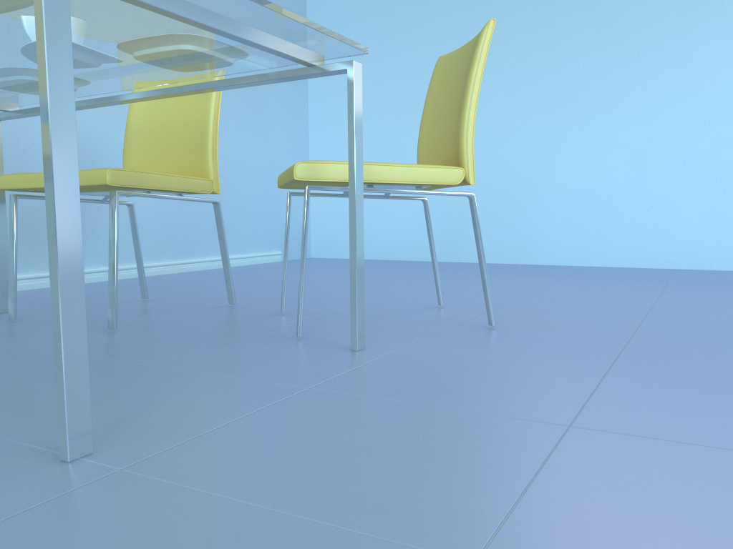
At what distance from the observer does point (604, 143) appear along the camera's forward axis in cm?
308

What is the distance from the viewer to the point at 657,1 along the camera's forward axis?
2.91 metres

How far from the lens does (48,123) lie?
0.65 metres

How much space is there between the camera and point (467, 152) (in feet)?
4.68

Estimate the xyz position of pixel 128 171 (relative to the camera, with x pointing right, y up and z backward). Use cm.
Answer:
(-56, 24, -150)

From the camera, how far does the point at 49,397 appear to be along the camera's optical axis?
942 millimetres

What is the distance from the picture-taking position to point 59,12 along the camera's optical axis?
658 millimetres

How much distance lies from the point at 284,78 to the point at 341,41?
17 cm

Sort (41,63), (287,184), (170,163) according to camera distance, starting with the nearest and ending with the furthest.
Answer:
(41,63) → (287,184) → (170,163)

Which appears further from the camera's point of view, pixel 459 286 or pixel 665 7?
pixel 665 7

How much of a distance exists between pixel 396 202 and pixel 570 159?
102 centimetres

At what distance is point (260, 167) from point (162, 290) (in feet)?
4.75

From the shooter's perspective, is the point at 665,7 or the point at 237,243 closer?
the point at 665,7

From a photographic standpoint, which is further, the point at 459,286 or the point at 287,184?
the point at 459,286

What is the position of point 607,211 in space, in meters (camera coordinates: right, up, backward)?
(1.18, 0.31, -3.10)

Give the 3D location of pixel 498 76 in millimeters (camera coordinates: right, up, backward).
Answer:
(694, 1043, -3334)

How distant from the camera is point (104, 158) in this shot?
8.82ft

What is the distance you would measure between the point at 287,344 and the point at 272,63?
0.58 meters

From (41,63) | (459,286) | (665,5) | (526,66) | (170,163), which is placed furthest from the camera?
(526,66)

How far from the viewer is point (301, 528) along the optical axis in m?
0.54

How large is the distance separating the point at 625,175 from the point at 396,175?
2.06 m

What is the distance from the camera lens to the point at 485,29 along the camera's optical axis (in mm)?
1421

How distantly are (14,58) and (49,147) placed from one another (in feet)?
2.45
